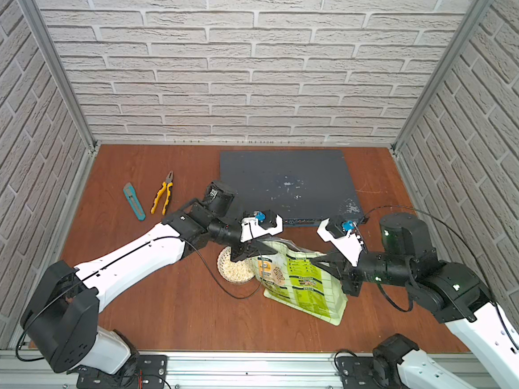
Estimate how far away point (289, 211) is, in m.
1.000
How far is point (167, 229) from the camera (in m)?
0.580
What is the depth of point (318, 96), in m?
1.110
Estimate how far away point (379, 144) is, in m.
1.268
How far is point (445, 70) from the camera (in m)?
0.988
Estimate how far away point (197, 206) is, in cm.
64.4
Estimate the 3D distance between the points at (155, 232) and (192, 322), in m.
0.388
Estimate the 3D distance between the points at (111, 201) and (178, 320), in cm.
44.9
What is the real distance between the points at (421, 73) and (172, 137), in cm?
88.6
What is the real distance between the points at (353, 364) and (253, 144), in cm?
78.7
